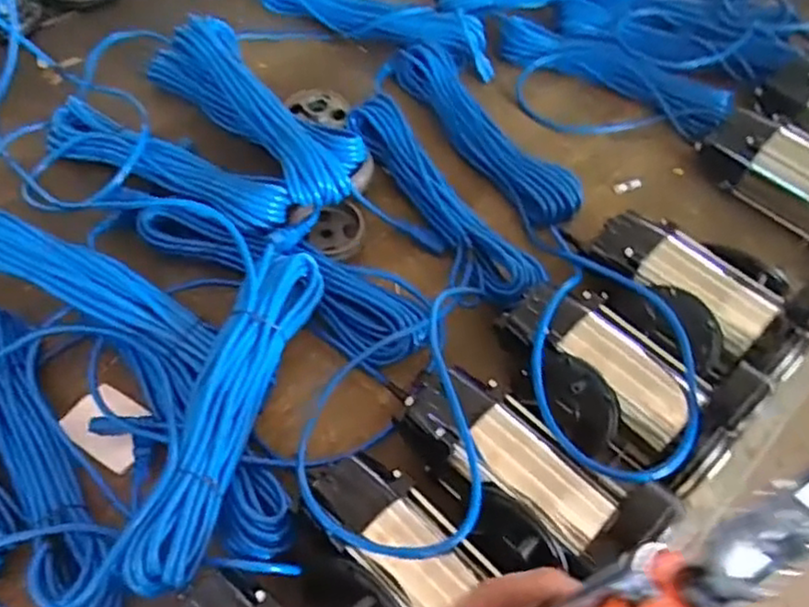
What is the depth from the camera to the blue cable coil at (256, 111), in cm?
87.5
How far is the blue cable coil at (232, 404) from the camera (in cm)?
61.8
